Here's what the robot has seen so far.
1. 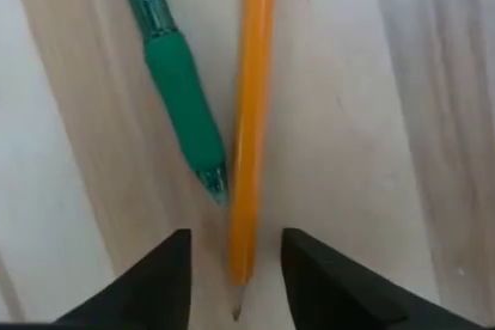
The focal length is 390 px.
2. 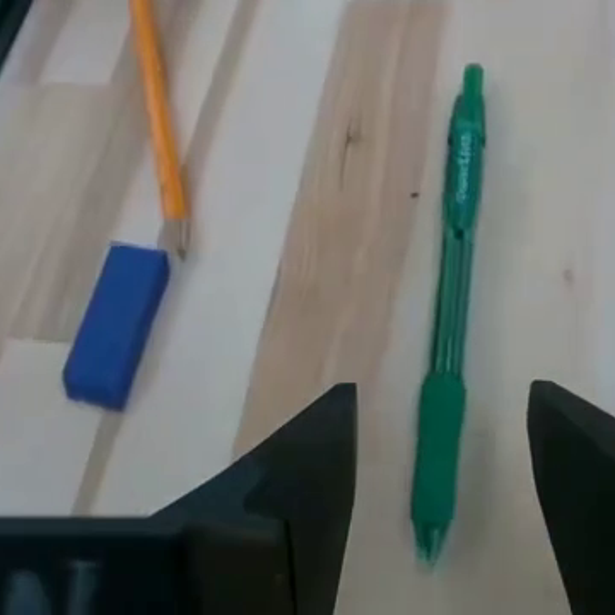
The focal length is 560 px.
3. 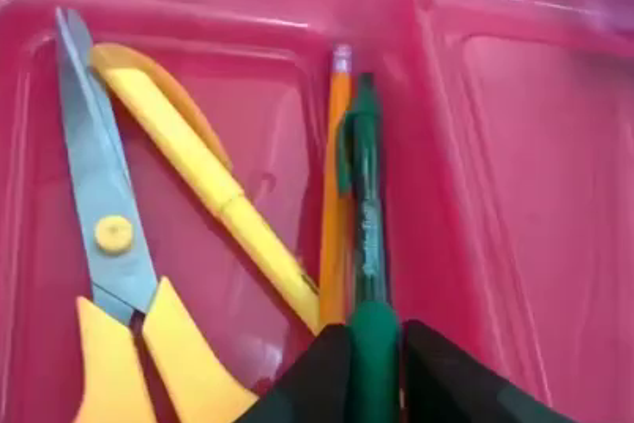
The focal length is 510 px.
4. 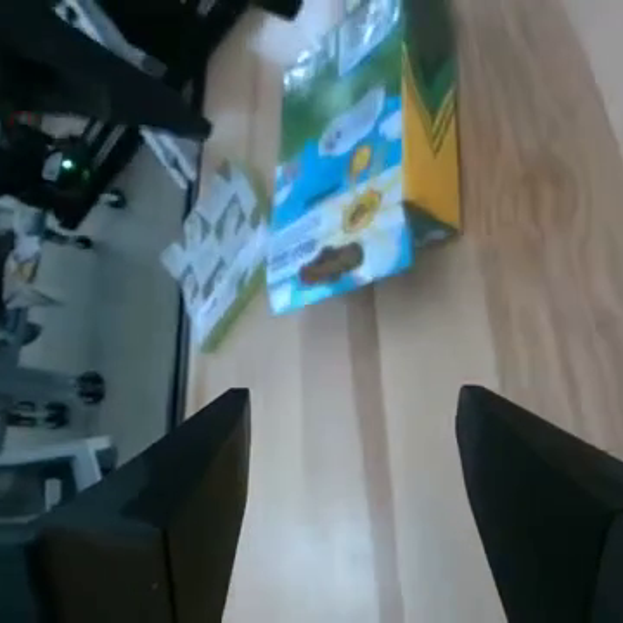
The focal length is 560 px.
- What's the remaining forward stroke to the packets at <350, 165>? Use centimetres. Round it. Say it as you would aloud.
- Ten centimetres.
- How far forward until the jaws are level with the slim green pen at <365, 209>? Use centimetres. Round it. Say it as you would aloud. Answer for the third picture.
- Two centimetres.
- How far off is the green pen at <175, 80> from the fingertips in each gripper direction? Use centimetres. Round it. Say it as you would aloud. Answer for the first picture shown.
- Two centimetres to the left; five centimetres up; one centimetre back.
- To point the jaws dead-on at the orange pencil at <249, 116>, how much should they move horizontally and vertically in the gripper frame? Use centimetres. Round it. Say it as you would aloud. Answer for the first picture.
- Zero centimetres to the right; four centimetres up.
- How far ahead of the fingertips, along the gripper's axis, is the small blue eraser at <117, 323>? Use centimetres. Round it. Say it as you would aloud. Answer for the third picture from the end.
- Six centimetres.
